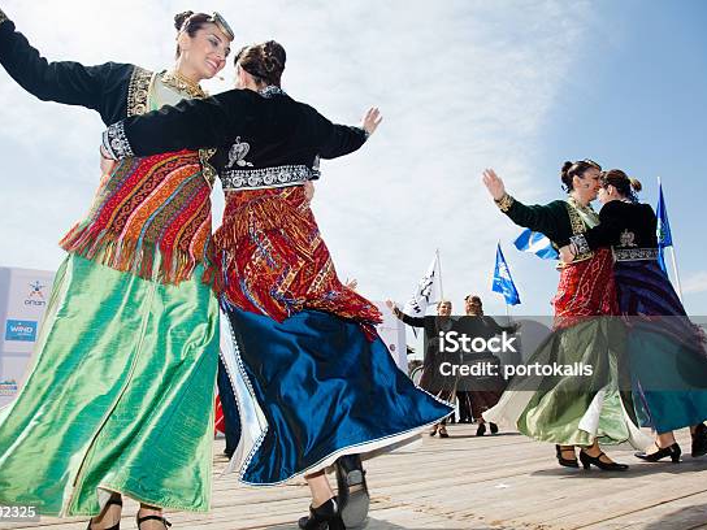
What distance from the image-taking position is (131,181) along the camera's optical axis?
192 cm

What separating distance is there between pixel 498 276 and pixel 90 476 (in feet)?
45.4

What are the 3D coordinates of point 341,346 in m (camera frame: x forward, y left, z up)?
(2.06, 0.05, -0.30)

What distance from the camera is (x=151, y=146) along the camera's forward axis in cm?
178

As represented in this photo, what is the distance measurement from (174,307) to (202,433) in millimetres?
440

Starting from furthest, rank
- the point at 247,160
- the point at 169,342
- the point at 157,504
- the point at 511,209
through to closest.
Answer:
1. the point at 511,209
2. the point at 247,160
3. the point at 169,342
4. the point at 157,504

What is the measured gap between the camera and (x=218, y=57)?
2188 mm

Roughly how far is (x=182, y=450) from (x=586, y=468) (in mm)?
2687

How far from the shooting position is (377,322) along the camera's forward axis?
2137mm

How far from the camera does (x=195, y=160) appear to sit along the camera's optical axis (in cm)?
207

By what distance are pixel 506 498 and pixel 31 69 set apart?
100 inches

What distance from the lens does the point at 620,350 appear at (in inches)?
144

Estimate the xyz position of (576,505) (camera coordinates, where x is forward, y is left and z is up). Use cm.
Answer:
(222, -89, -97)

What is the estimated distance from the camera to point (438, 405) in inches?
81.2

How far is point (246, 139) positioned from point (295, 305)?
0.65 m

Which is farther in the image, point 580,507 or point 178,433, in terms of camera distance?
point 580,507

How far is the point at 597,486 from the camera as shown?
2675 millimetres

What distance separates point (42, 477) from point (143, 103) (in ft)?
4.14

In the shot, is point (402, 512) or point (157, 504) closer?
point (157, 504)

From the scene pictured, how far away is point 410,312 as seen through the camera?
1094cm

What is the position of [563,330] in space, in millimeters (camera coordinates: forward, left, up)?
(3812, -1450, -454)

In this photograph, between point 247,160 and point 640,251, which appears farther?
point 640,251

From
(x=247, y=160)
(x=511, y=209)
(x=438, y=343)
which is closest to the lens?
(x=247, y=160)
